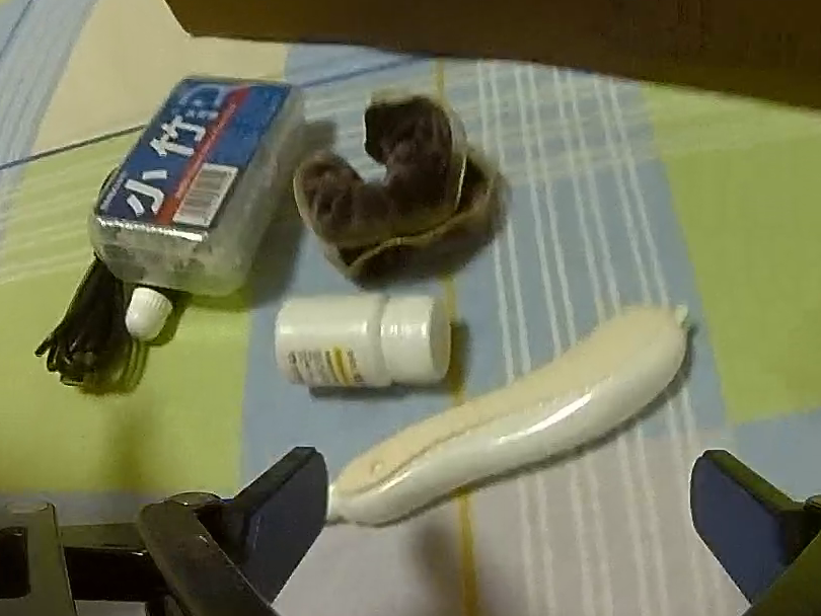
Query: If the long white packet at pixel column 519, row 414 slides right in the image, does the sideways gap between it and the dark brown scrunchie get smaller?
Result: No.
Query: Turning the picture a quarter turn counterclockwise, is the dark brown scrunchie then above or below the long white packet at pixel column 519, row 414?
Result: Below.
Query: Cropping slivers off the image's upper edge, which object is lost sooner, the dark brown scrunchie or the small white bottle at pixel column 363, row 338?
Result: The dark brown scrunchie.
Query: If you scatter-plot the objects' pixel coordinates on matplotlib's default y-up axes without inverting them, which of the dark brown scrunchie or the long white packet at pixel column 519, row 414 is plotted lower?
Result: The dark brown scrunchie.
